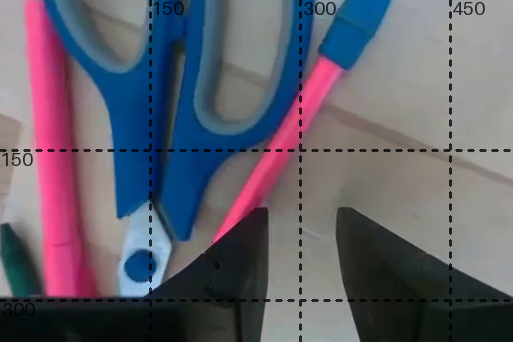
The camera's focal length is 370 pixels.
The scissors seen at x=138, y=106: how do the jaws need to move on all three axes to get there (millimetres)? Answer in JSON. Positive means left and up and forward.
{"left_mm": 48, "up_mm": 33, "forward_mm": 9}
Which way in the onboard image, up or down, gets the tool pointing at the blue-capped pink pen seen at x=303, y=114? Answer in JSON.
{"answer": "up"}
